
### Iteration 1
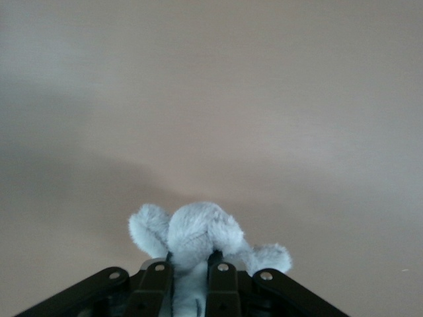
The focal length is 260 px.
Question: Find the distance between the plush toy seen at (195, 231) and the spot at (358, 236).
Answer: 28.8 centimetres

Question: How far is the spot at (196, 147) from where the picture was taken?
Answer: 29.1 centimetres

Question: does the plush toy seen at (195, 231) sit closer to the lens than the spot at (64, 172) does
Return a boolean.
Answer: true


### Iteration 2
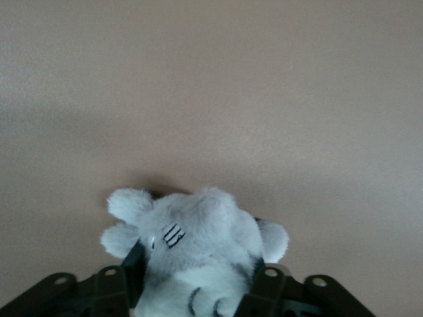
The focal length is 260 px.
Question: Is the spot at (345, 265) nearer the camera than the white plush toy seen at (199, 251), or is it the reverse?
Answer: the white plush toy seen at (199, 251)

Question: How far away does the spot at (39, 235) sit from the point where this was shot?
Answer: 15.4 centimetres


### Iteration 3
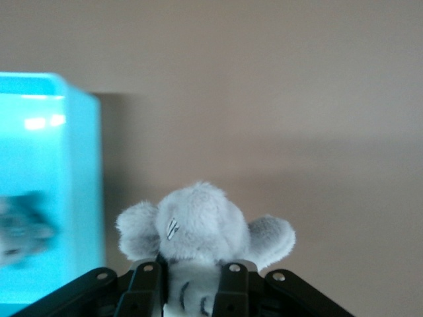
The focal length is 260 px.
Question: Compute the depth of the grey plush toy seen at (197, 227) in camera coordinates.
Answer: 13.7 centimetres

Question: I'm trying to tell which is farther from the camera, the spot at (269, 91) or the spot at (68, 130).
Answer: the spot at (269, 91)


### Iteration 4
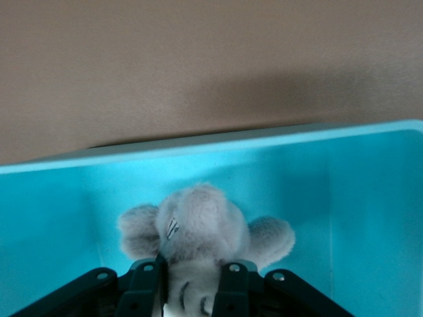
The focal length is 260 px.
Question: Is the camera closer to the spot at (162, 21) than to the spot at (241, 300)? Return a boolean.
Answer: false

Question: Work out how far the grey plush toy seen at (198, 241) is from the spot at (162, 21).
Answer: 16.8 centimetres


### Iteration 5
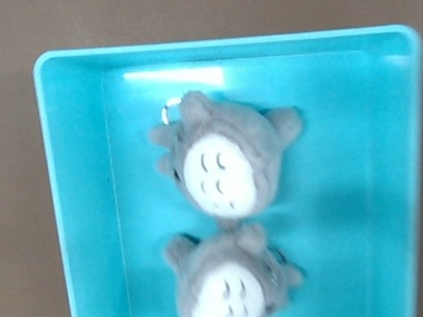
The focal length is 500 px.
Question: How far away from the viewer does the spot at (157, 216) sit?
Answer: 44.4 centimetres

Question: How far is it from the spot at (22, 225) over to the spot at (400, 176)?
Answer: 32.7 centimetres

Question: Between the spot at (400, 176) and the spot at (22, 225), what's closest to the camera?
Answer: the spot at (400, 176)

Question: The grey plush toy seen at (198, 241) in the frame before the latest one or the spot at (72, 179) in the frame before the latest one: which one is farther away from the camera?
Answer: the spot at (72, 179) in the frame before the latest one

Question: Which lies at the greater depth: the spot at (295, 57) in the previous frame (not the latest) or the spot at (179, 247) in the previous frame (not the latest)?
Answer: the spot at (295, 57) in the previous frame (not the latest)

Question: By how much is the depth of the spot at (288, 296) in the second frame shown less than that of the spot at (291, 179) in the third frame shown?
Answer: 25.6 centimetres

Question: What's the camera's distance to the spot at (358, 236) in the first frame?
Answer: 33.5 centimetres

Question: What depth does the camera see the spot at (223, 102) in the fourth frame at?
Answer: 20.9 centimetres

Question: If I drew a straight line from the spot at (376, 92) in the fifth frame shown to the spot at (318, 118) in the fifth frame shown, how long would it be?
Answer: 5.1 centimetres

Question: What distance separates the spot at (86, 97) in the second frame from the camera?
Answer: 15.4 centimetres

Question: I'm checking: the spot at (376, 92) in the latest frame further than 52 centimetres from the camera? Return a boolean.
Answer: false

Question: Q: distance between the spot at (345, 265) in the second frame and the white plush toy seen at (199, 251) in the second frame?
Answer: 15.5 centimetres

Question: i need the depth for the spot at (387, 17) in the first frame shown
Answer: 29.8 centimetres

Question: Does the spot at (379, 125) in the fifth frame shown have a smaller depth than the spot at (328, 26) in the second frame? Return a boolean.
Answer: false

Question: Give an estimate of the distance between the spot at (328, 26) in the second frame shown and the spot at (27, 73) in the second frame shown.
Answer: 20.2 centimetres

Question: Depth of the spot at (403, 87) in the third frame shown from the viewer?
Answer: 34.8 centimetres

